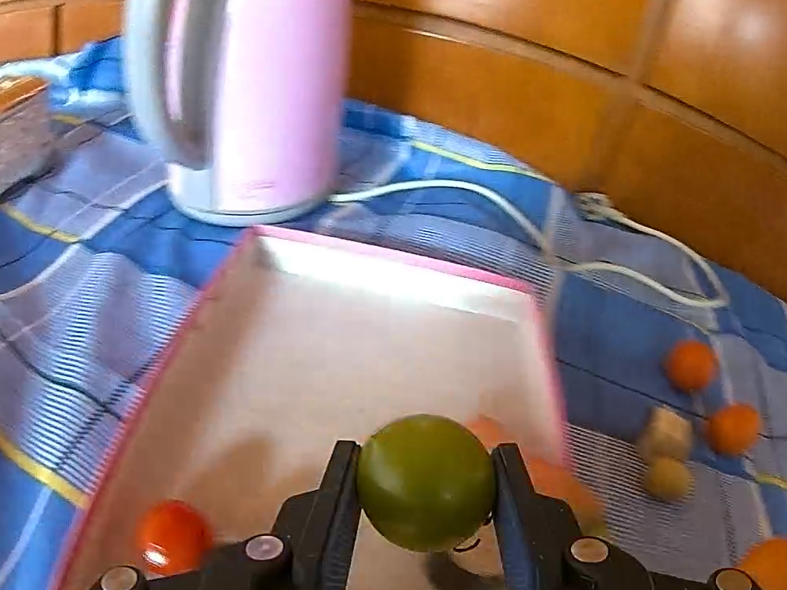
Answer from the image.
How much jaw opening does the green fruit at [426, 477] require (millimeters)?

31 millimeters.

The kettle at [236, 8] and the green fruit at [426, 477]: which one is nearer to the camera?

The green fruit.

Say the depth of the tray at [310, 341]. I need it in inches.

11 inches.

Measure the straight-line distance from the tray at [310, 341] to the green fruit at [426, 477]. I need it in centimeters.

18 centimeters.

